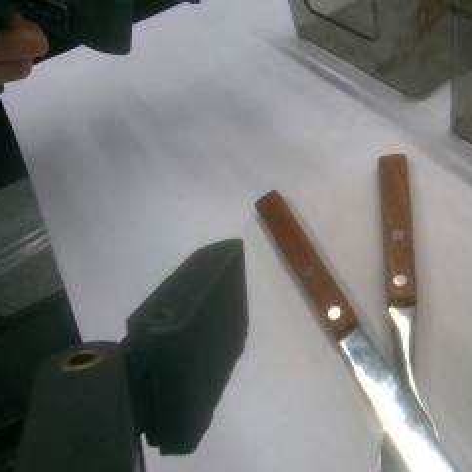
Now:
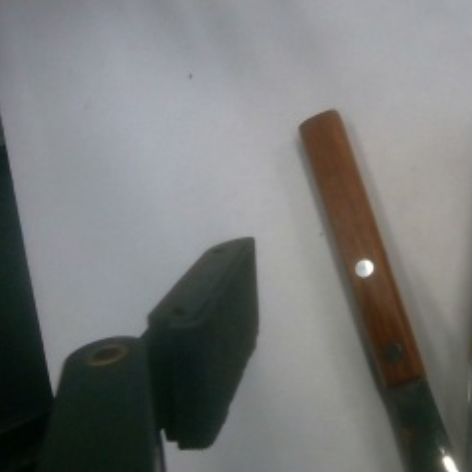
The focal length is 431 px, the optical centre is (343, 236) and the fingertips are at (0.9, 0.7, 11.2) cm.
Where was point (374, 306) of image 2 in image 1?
[317, 289]
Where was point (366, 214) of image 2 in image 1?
[306, 242]
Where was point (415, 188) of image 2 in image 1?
[337, 224]
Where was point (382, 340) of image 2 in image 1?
[326, 308]
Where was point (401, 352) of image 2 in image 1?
[339, 311]
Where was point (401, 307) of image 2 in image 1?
[337, 288]
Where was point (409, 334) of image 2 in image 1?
[345, 302]
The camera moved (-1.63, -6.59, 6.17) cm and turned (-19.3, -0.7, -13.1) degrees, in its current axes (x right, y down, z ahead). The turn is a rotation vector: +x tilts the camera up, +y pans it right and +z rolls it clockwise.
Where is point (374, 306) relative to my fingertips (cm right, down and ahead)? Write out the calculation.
Match in image 1: (317, 289)
Lens distortion: small
With the camera's turn undone = (317, 289) rotated by (19.3, 0.7, 13.1) degrees = (327, 137)
Parallax in y = 137 - 306 = -169 px
Pixels from centre = 137 - 236 = -99 px
Depth = (focal length · move down - pixels from centre · move ahead) / parallax = (431 · (-6.59) - (-99) · 6.17) / (-169) = (-2840.29 - (-610.83)) / (-169) = -2229.46 / (-169) = 13.2 cm
Right of the camera = (x - centre x) · depth / focal length = (374 - 343) · 13.2 / 431 = 0.9 cm
Down from the camera = (y - centre y) · depth / focal length = (306 - 236) · 13.2 / 431 = 2.1 cm
From the fingertips = (right, down, depth) - fingertips = (0.9, 2.1, 13.2) - (0.9, 0.7, 11.2) = (0.0, 1.4, 2.0) cm
Between the fingers? no
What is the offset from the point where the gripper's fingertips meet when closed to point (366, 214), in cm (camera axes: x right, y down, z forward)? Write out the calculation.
Match in image 1: (306, 242)
Lens distortion: small
With the camera's turn undone = (306, 242) rotated by (19.3, 0.7, 13.1) degrees = (326, 84)
Parallax in y = 84 - 214 = -130 px
Pixels from centre = 84 - 236 = -152 px
Depth = (focal length · move down - pixels from centre · move ahead) / parallax = (431 · (-6.59) - (-152) · 6.17) / (-130) = (-2840.29 - (-937.84)) / (-130) = -1902.45 / (-130) = 14.6 cm
Right of the camera = (x - centre x) · depth / focal length = (366 - 343) · 14.6 / 431 = 0.8 cm
Down from the camera = (y - centre y) · depth / focal length = (214 - 236) · 14.6 / 431 = -0.7 cm
From the fingertips = (right, down, depth) - fingertips = (0.8, -0.7, 14.6) - (0.9, 0.7, 11.2) = (-0.1, -1.4, 3.4) cm
Between the fingers? no
